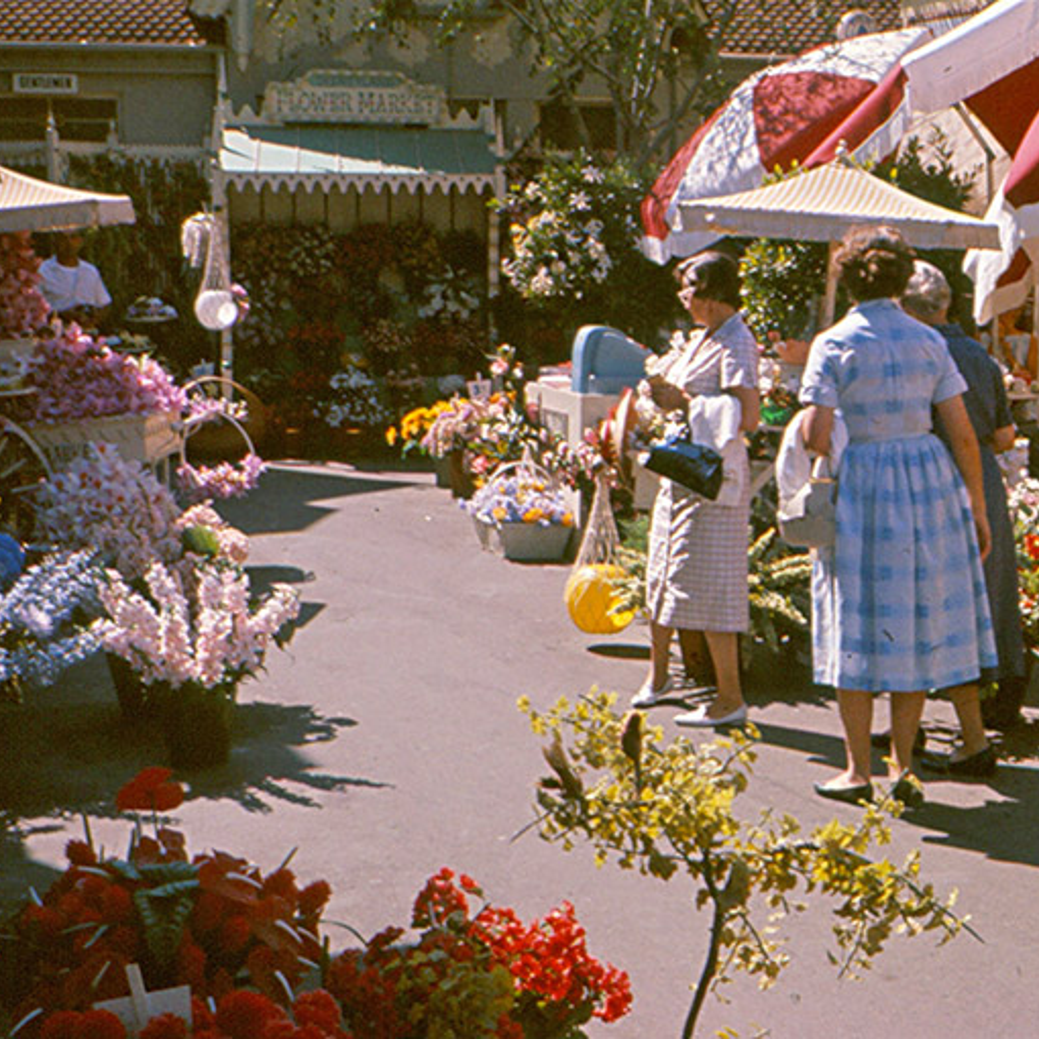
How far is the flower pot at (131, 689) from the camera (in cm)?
676.6
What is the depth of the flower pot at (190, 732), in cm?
629.7
